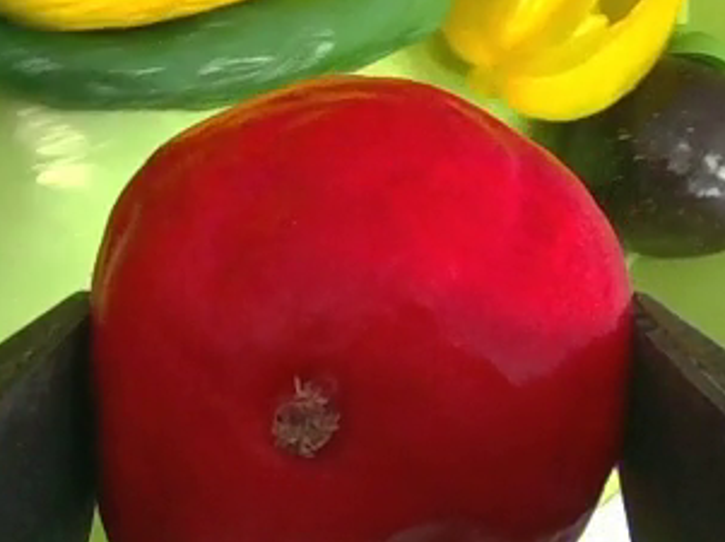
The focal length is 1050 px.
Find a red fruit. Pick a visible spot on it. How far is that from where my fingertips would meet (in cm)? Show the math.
Where the fingertips would meet: at (361, 311), depth ≈ 14.9 cm
Red fruit: at (364, 287), depth ≈ 10.9 cm
Forward = object depth - fingertip depth = 10.9 - 14.9 = -4.0 cm
Right of the fingertips ≈ 0.1 cm
Down from the fingertips ≈ -0.7 cm
Distance = √(forward² + right² + down²) = √((-4.0)² + 0.1² + (-0.7)²) = 4.1 cm
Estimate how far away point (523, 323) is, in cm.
11.3
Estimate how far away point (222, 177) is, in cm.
11.7
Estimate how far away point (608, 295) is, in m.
0.124
